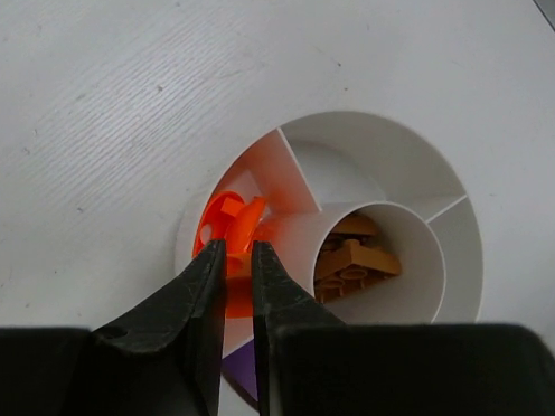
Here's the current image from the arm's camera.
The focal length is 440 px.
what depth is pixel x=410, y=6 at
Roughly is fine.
326 mm

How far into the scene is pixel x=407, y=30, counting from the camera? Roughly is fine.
324 mm

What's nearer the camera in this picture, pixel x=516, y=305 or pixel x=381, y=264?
pixel x=381, y=264

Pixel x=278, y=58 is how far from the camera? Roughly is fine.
290 mm

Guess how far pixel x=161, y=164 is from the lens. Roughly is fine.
264 mm

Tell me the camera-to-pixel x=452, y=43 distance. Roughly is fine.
337 mm

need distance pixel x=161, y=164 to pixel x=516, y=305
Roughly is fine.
290 mm

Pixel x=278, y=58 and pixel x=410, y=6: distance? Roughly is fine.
115 mm

